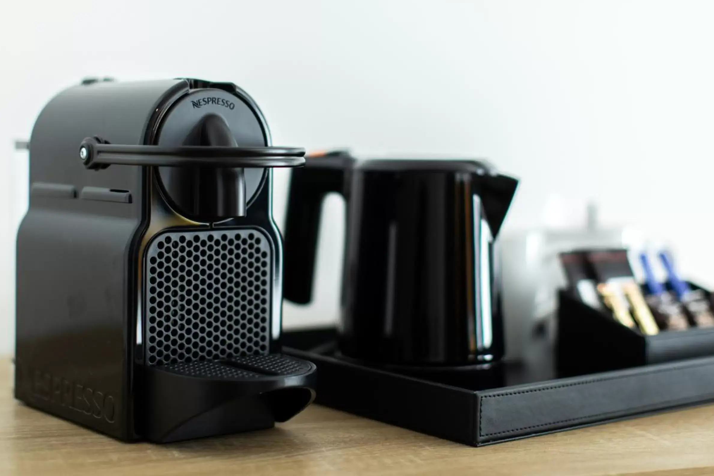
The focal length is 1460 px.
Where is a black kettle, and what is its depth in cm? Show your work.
Position in the image: (405, 256)
Endpoints: (312, 157), (500, 358)
Size in pixels = √((500 - 312)² + (358 - 157)²) = 275 px
Physical size ≈ 21.8 cm
Distance from the camera = focal length · physical size / size in pixels = 1460 · 21.8 / 275 = 115.7 cm
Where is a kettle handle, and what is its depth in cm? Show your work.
Position in the image: (308, 217)
Endpoints: (289, 299), (326, 153)
Size in pixels = √((326 - 289)² + (299 - 153)²) = 151 px
Physical size ≈ 12.8 cm
Distance from the camera = focal length · physical size / size in pixels = 1460 · 12.8 / 151 = 123.8 cm
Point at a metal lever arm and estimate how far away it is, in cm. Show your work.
Position in the image: (186, 155)
Endpoints: (78, 153), (304, 158)
Size in pixels = √((304 - 78)² + (158 - 153)²) = 226 px
Physical size ≈ 15.0 cm
Distance from the camera = focal length · physical size / size in pixels = 1460 · 15.0 / 226 = 96.9 cm
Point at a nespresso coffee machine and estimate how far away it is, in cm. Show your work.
Position in the image: (154, 265)
Endpoints: (138, 82), (170, 439)
Size in pixels = √((170 - 138)² + (439 - 82)²) = 358 px
Physical size ≈ 24.9 cm
Distance from the camera = focal length · physical size / size in pixels = 1460 · 24.9 / 358 = 101.5 cm
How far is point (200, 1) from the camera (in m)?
1.366
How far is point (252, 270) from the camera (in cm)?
105.0
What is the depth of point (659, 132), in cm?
161.7
